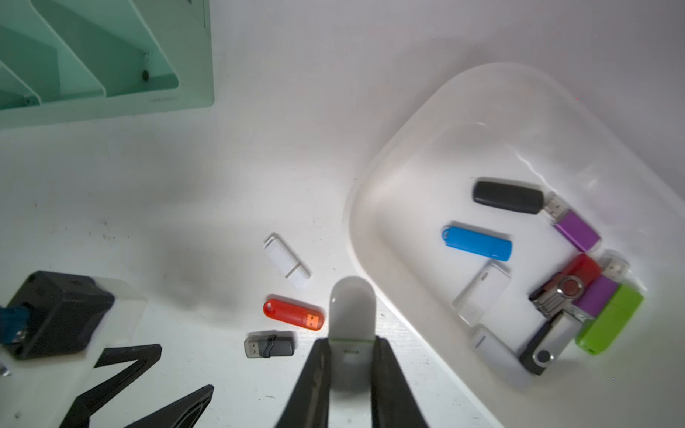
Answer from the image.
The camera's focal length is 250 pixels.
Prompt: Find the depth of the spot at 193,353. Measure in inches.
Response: 10.9 inches from the camera.

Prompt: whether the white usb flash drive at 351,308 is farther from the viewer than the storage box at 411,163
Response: No

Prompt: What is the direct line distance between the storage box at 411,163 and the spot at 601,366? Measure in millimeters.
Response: The distance is about 228 millimeters.

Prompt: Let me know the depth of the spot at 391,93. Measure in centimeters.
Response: Looks like 22.0 centimeters.

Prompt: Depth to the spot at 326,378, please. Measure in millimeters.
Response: Approximately 80 millimeters.

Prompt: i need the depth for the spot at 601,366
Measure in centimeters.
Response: That's 21.1 centimeters.

